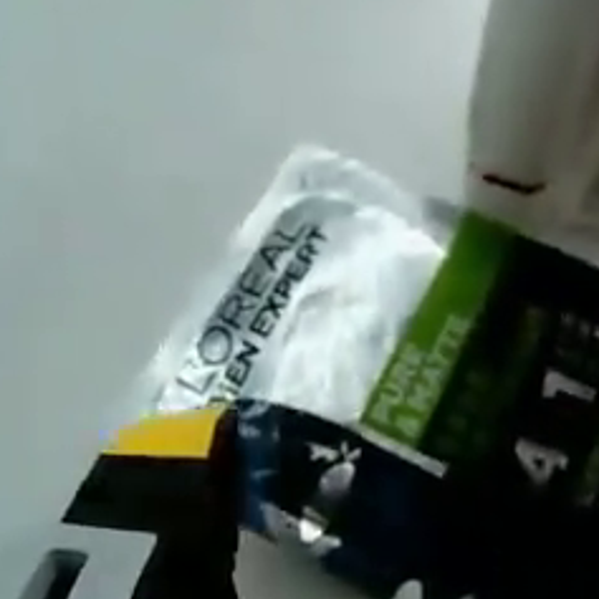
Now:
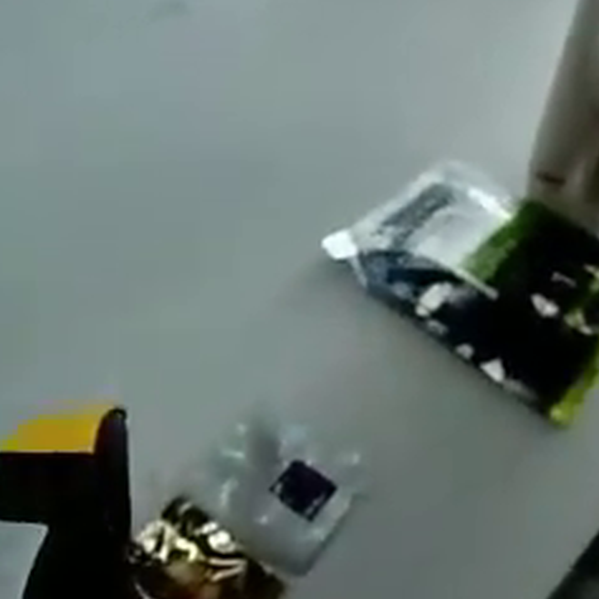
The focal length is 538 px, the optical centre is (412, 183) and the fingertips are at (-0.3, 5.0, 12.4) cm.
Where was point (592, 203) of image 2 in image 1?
out of view
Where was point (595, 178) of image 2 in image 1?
out of view
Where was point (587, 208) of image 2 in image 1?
[590, 219]
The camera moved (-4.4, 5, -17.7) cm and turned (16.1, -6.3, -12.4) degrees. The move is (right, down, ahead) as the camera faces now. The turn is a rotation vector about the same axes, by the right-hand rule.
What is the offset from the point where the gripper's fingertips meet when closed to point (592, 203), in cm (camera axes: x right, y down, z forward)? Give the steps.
Same point in image 1: out of view, so can't triangulate
Estimated depth ≈ 31.1 cm
Right of the camera ≈ 10.9 cm
Down from the camera ≈ 1.2 cm
Offset = (right, down, depth) − fingertips = (10.9, 1.2, 31.1) − (-0.3, 5.0, 12.4) = (11.2, -3.8, 18.7) cm
Would closing now pinch that exact spot? no
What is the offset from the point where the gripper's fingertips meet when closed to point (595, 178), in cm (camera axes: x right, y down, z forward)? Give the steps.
Same point in image 1: out of view, so can't triangulate
Estimated depth ≈ 30.0 cm
Right of the camera ≈ 10.6 cm
Down from the camera ≈ -0.3 cm
Offset = (right, down, depth) − fingertips = (10.6, -0.3, 30.0) − (-0.3, 5.0, 12.4) = (10.9, -5.3, 17.6) cm
Would closing now pinch that exact spot? no
